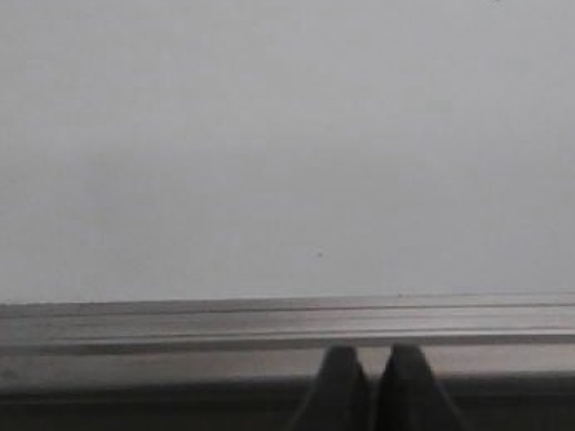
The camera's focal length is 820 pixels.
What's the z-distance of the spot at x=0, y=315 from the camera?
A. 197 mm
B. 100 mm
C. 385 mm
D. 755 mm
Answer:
A
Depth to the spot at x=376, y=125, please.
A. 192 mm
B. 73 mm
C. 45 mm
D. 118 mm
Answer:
A
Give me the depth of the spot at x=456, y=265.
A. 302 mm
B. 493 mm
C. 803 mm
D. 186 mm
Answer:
D
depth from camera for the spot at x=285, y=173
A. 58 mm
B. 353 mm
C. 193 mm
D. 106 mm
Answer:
C
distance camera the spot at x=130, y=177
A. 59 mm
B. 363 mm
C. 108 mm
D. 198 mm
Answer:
D
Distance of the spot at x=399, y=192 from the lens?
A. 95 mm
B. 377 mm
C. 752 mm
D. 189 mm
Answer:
D
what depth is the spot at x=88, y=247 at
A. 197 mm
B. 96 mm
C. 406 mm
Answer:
A
